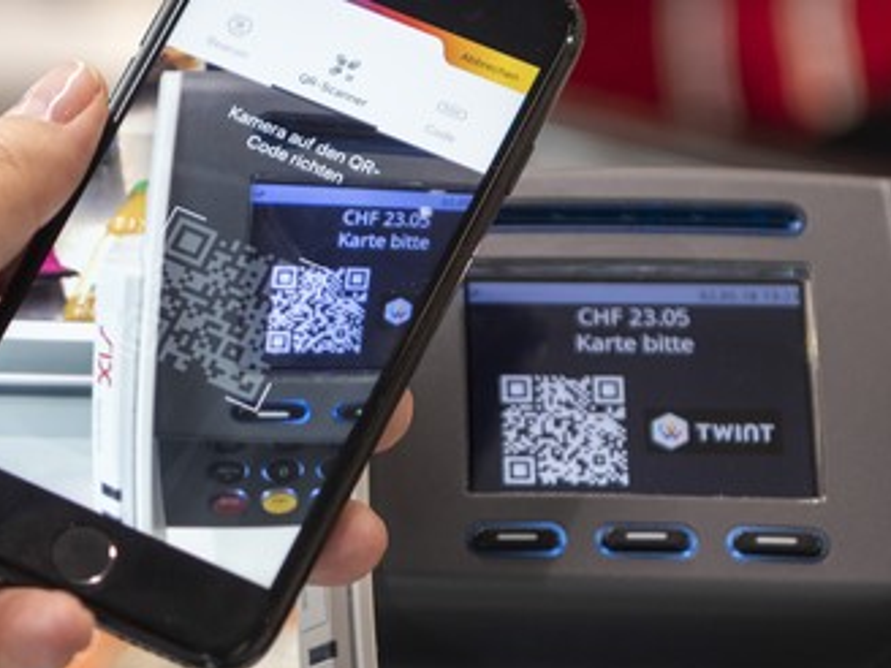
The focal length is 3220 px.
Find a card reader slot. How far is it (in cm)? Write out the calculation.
Location: (656, 218)
Edges: (498, 218), (805, 218)
Span in the image = 805 - 498 = 307 px
Real span ≈ 6.4 cm
Depth = focal length * real span / span in the image = 3220 * 6.4 / 307 = 67.1 cm
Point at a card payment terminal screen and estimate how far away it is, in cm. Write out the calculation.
Location: (642, 386)
Edges: (468, 378), (810, 395)
Span in the image = sqrt((810 - 468)^2 + (395 - 378)^2) = 342 px
Real span ≈ 7.0 cm
Depth = focal length * real span / span in the image = 3220 * 7.0 / 342 = 65.9 cm
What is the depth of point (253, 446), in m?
0.656
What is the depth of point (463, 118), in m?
0.658
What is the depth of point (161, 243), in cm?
66.4
